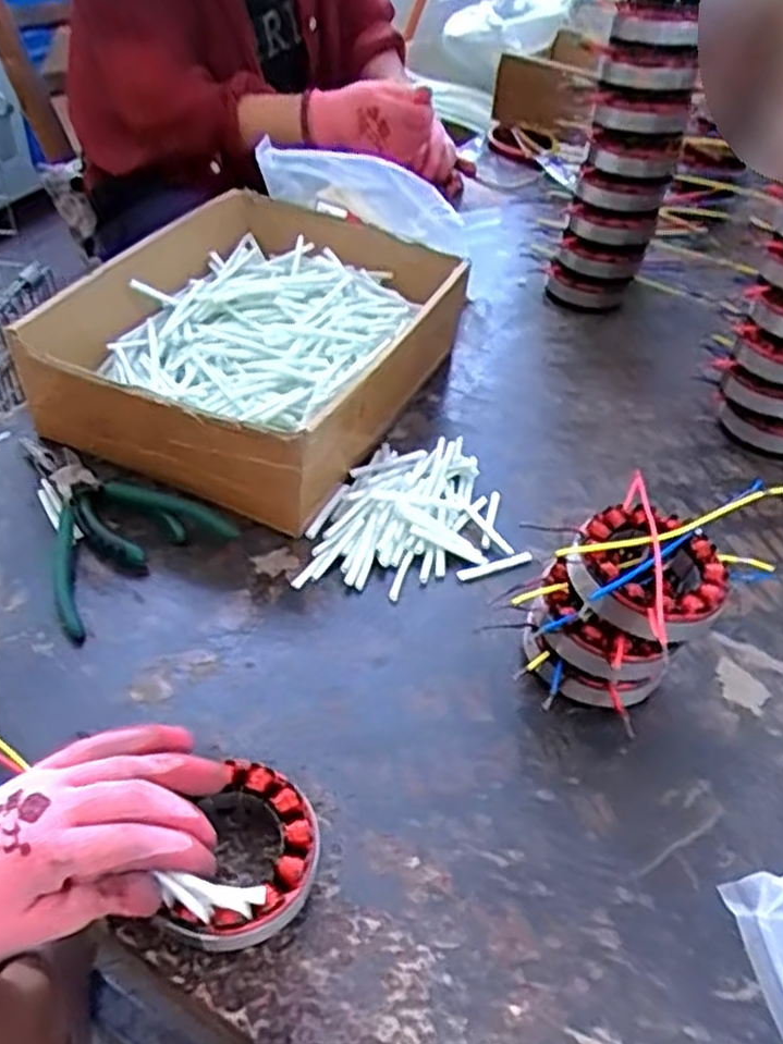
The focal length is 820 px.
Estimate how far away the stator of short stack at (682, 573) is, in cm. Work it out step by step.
Opposite edges: (580, 530), (723, 609)
True size ≈ 9.2 cm
Size in the image = √((723 - 580)² + (609 - 530)²) = 163 px
Distance from the camera = focal length · true size / size in the image = 820 · 9.2 / 163 = 46.3 cm
